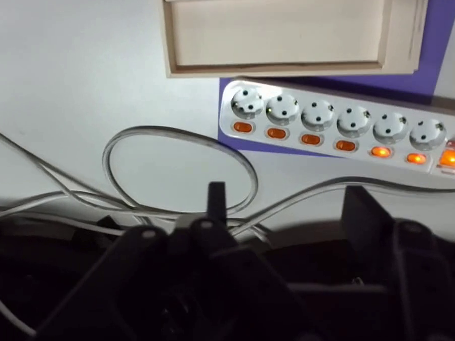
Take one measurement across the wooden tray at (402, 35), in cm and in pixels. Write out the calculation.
Real size ≈ 28.6 cm
Edges: (165, 28), (423, 28)
Apparent size = 423 − 165 = 258 px
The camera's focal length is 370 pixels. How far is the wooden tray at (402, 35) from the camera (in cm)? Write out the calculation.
Distance from the camera = focal length × real size / apparent size = 370 × 28.6 / 258 = 41.0 cm
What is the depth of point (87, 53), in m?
0.470
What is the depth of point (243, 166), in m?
0.510
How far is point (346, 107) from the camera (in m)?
0.433
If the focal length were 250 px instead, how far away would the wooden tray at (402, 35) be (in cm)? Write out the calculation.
Distance from the camera = focal length × real size / apparent size = 250 × 28.6 / 258 = 27.7 cm
